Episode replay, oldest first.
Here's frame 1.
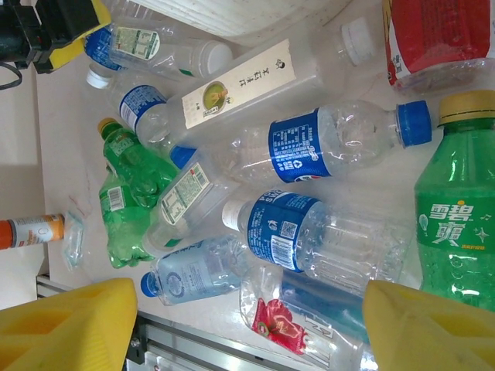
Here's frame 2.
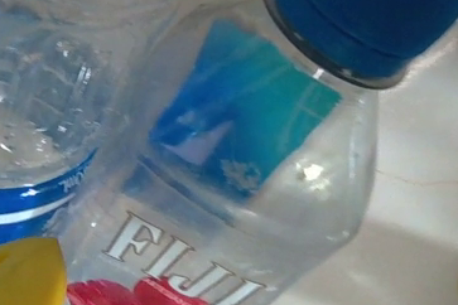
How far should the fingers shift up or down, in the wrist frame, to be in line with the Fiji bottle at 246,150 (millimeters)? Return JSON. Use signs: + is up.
{"up_mm": 24}
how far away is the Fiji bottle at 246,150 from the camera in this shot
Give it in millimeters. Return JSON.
{"answer_mm": 86}
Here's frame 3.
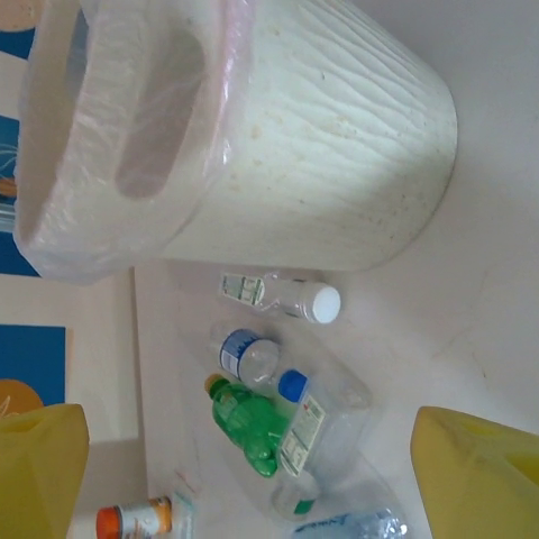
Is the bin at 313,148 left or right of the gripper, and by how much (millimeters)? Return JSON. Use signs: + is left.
{"left_mm": -40}
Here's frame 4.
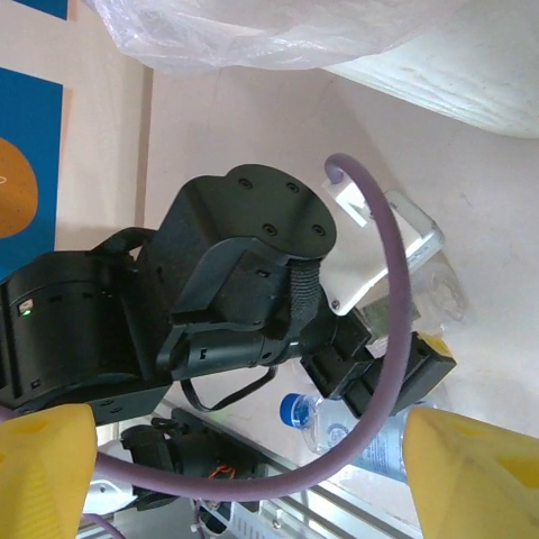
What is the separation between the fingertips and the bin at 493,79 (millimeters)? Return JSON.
{"answer_mm": 191}
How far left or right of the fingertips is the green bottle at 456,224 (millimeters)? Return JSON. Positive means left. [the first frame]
{"left_mm": -116}
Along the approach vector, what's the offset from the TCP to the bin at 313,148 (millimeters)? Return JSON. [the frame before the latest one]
{"answer_mm": 212}
